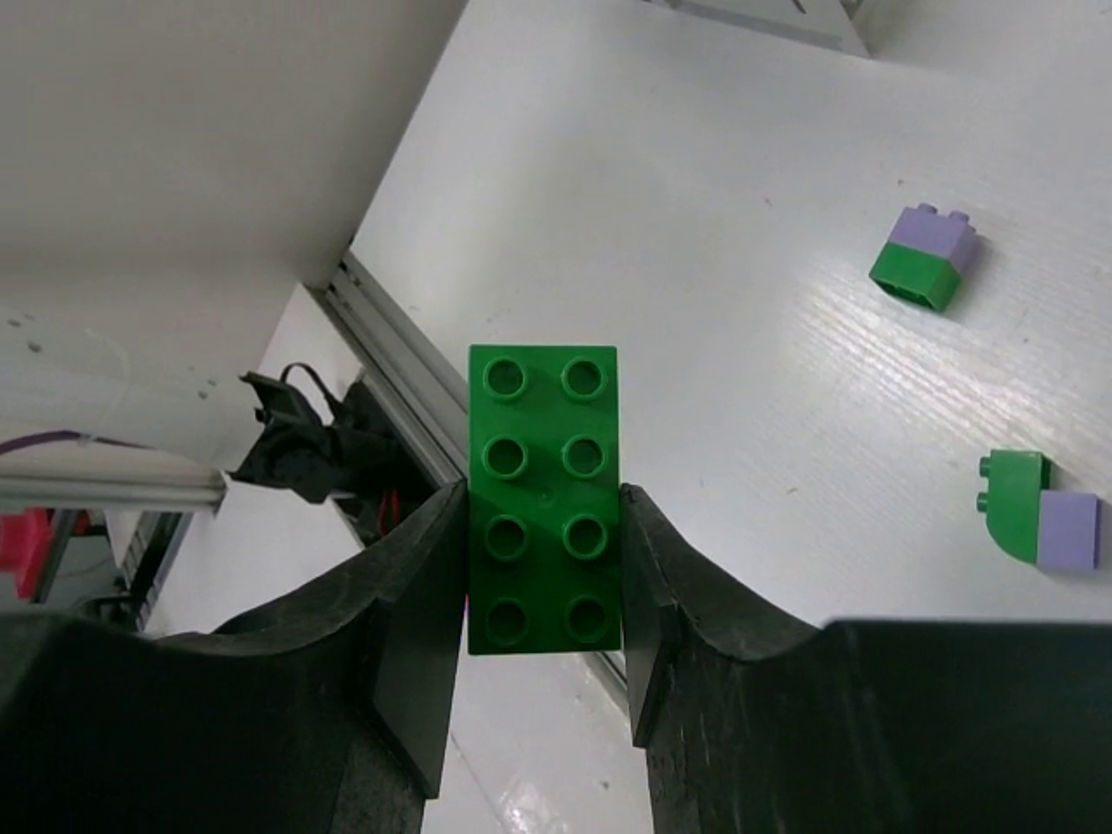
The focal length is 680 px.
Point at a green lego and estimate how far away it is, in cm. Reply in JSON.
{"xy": [546, 574], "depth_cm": 13.6}
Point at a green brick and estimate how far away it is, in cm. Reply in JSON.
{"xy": [916, 277], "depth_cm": 32.7}
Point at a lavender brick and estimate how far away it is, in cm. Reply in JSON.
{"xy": [1067, 513], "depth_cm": 27.6}
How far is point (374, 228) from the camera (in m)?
0.723
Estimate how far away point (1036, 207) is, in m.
0.325
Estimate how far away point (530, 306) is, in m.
0.546
